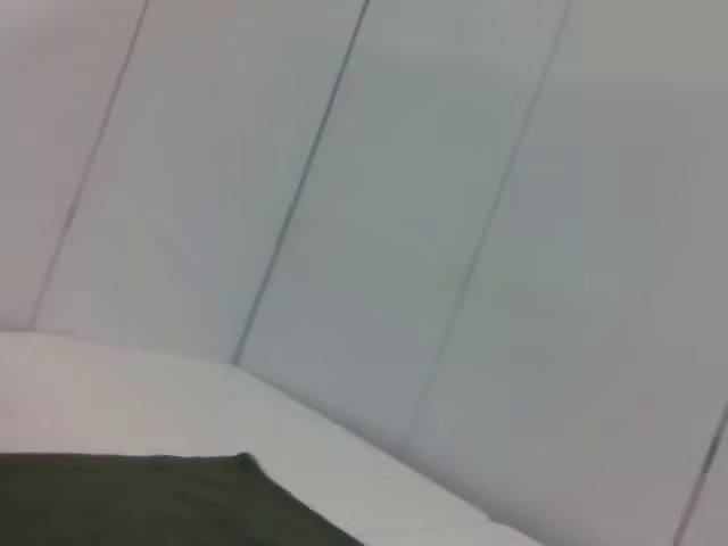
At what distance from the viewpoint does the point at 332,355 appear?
1196mm

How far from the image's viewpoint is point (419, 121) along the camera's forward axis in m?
1.18

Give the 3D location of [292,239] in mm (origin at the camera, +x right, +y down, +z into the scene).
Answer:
(-119, -72, 1298)

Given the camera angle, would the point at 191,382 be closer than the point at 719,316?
No

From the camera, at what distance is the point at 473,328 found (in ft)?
3.44

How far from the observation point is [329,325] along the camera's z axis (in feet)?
3.98

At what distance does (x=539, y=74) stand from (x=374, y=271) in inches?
15.92

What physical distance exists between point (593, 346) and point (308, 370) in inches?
19.60

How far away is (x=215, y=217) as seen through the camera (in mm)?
1178

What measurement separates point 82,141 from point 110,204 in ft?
0.33

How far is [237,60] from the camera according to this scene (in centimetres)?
112.4

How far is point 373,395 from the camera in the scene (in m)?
1.13

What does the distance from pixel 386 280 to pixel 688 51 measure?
21.56 inches

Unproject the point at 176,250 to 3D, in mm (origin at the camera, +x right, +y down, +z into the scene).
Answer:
(-294, -44, 1139)

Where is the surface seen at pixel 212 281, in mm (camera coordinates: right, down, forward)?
(-252, 6, 1210)

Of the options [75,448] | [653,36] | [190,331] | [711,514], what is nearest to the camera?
[75,448]

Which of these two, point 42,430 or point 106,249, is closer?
point 42,430

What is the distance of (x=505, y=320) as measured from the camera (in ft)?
3.34

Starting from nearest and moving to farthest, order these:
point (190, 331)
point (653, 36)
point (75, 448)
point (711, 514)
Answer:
point (75, 448), point (711, 514), point (653, 36), point (190, 331)

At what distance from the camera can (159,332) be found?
3.792ft

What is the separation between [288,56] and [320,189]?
239 millimetres

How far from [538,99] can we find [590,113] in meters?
0.09

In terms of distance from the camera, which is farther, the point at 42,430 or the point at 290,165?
the point at 290,165
